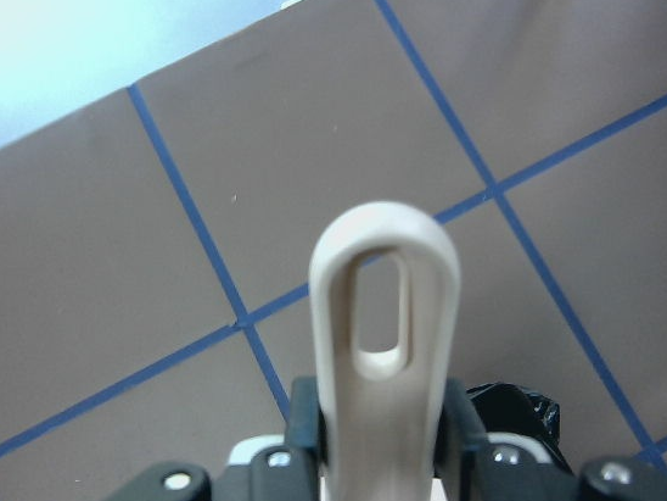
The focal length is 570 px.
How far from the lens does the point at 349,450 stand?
0.157m

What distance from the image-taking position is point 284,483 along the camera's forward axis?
0.100 metres

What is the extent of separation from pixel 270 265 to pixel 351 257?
36.7 cm

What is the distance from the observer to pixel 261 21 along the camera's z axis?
0.535m

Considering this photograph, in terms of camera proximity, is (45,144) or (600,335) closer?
(600,335)

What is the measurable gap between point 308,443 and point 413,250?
4.5 cm

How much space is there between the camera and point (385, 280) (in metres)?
0.472

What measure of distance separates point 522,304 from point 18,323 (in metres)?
0.419

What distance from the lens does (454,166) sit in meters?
0.494

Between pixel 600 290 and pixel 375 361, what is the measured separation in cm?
37.9

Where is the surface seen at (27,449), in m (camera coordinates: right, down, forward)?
(-0.245, 0.159, 0.452)

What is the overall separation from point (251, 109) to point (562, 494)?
18.17 inches

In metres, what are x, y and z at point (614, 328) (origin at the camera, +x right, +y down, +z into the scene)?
(0.227, 0.063, 0.456)

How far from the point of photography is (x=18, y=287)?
1.589ft

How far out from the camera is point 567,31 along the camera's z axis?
0.519 meters

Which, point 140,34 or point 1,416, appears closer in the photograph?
point 1,416

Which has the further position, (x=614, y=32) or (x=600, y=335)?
(x=614, y=32)

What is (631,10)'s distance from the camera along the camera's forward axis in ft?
1.710

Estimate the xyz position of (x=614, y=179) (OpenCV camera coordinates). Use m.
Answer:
(0.240, -0.060, 0.485)

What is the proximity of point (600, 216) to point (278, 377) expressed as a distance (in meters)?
0.301

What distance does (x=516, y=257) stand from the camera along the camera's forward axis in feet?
1.551
